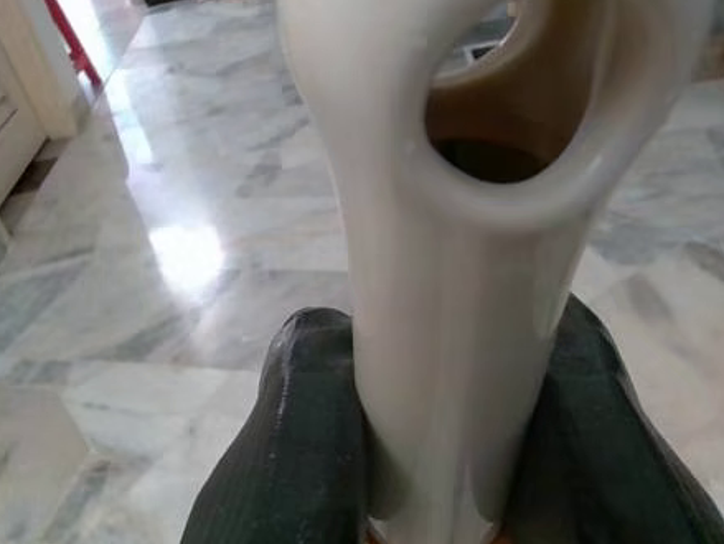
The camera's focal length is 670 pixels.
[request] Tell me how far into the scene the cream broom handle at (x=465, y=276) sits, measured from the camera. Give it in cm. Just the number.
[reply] 5.8
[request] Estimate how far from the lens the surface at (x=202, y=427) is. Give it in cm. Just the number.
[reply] 112.7
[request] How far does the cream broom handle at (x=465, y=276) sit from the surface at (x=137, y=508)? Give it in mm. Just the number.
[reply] 1084
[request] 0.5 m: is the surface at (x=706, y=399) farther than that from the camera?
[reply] Yes
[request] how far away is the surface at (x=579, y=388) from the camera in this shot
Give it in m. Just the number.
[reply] 0.072
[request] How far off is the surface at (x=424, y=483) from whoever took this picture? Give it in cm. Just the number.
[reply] 7.5
